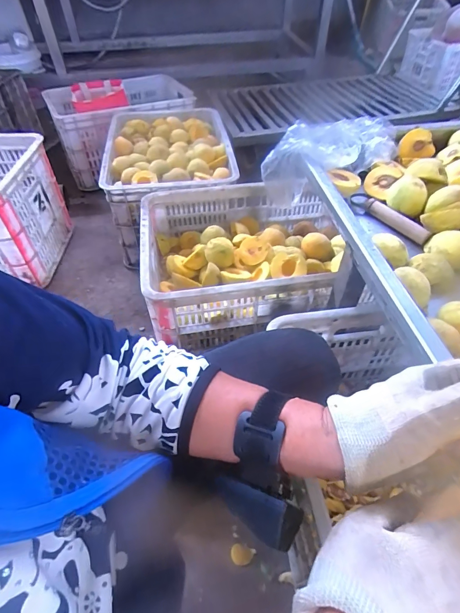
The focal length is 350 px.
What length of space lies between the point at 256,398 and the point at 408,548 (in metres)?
0.12

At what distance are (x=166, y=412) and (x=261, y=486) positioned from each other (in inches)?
3.54

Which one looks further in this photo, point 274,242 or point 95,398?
point 274,242

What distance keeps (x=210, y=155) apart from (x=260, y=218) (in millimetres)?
289

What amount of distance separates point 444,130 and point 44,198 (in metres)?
1.08

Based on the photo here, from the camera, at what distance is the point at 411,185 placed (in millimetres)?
537

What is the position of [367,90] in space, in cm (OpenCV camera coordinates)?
(76.5, -120.0, 193.3)

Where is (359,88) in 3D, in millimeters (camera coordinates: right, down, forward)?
(709, -1197, 1905)

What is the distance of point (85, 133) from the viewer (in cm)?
133.5

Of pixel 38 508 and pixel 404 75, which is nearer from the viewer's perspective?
pixel 38 508

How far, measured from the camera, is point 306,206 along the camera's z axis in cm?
93.5

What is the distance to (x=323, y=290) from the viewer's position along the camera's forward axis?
70.0 cm

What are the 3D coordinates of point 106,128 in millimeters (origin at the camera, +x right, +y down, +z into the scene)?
(-490, -706, 1374)

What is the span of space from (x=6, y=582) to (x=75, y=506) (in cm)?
4.3

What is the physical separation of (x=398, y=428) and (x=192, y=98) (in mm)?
1603

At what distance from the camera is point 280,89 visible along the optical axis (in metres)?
1.97

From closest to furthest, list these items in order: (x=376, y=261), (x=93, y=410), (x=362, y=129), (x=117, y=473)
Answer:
(x=117, y=473)
(x=93, y=410)
(x=376, y=261)
(x=362, y=129)

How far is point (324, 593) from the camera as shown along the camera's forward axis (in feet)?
0.60

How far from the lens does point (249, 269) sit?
783 mm

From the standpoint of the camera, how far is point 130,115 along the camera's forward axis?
1401 millimetres

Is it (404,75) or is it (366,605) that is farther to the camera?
(404,75)

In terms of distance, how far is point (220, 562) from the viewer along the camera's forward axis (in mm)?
584

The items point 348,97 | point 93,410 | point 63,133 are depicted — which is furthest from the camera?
point 348,97
